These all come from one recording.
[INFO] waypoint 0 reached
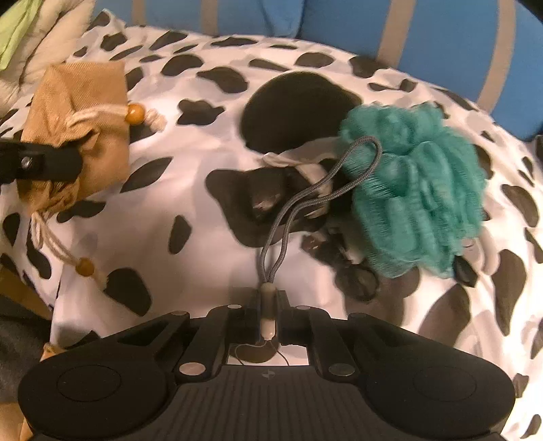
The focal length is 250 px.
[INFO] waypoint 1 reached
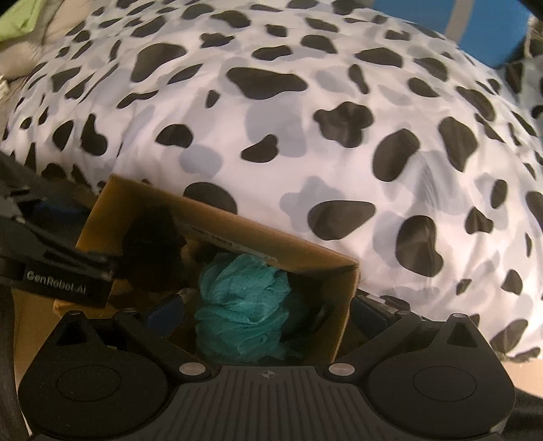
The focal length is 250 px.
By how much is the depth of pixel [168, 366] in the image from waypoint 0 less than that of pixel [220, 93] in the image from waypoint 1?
8.3 inches
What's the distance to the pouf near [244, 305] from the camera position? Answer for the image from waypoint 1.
about 8.6 inches
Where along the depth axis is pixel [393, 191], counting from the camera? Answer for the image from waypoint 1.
about 9.4 inches
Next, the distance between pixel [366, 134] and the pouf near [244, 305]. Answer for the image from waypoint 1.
about 8.6 inches
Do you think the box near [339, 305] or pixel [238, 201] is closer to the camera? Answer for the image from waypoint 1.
the box near [339, 305]
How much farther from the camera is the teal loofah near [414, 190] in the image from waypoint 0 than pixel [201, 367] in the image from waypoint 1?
2.5 inches
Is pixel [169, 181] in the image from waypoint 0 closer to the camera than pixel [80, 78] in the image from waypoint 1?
yes
